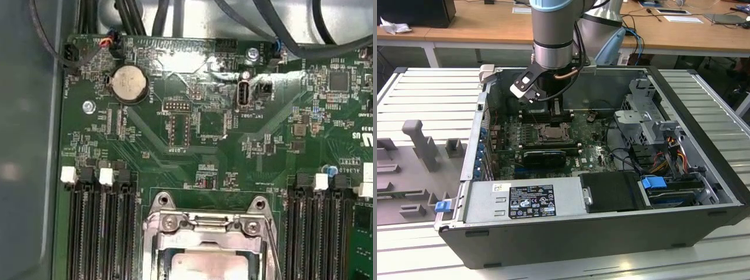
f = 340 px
dist the thin dull-silver cpu cover located at (208, 225) to point (203, 225)	0.3 centimetres
point (354, 37) distance from viewpoint	21.4 centimetres
point (14, 217) or point (157, 38) in front	point (14, 217)
camera range to the thin dull-silver cpu cover located at (208, 225)	18.6 centimetres
point (169, 173) range from camera	19.6 centimetres
depth at point (203, 225)	18.6 centimetres
